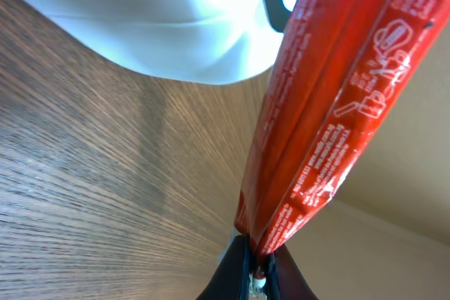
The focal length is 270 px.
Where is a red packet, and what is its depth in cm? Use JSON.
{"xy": [357, 42], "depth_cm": 5.4}
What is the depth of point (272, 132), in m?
0.070
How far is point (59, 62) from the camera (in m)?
0.090
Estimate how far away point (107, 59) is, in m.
0.107
